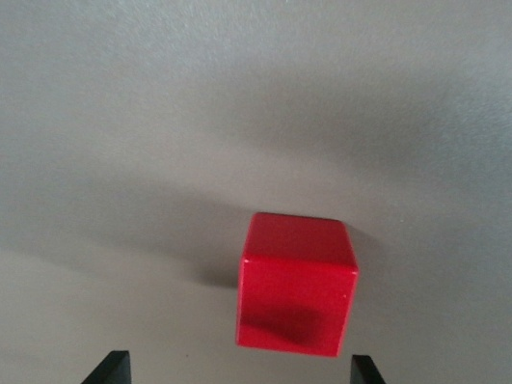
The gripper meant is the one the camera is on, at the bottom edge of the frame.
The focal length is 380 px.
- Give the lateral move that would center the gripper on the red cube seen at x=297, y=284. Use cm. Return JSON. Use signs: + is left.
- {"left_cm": -2.5}
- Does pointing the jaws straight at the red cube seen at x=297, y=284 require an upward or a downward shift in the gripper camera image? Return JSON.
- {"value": "up"}
